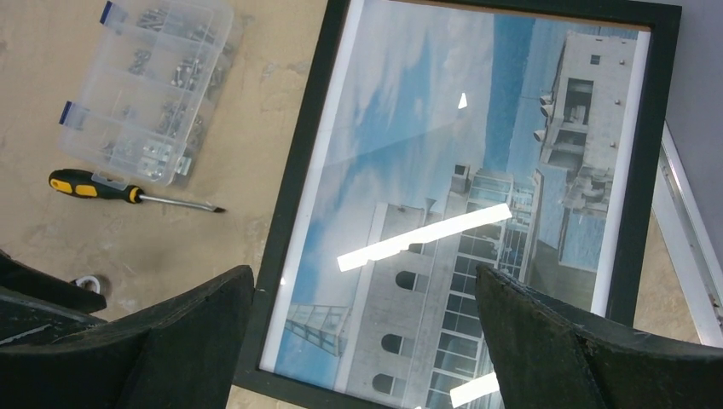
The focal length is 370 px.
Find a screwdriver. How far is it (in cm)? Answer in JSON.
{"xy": [71, 181], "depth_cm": 39.3}
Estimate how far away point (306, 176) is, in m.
0.374
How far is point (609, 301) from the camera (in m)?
0.324
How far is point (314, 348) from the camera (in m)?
0.352
